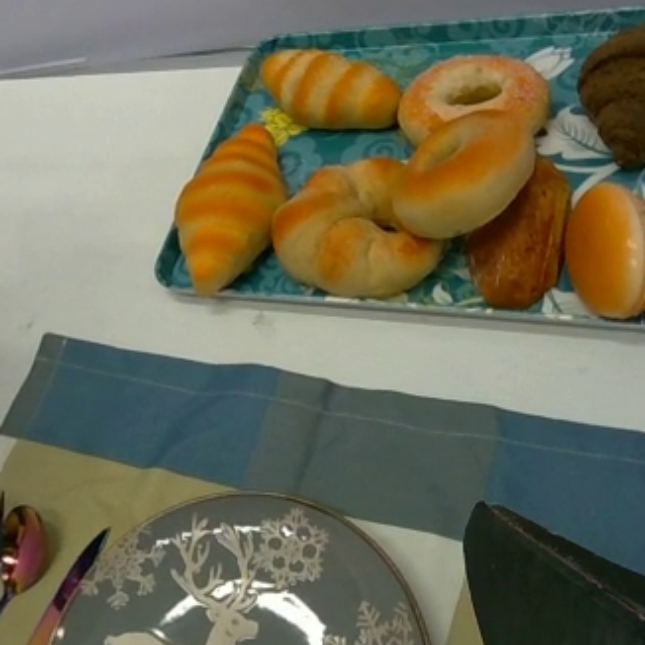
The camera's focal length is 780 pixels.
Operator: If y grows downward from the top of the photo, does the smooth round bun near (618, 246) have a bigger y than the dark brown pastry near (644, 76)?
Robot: yes
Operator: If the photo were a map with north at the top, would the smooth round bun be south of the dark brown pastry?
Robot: yes
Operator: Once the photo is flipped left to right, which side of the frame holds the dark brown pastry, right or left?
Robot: left
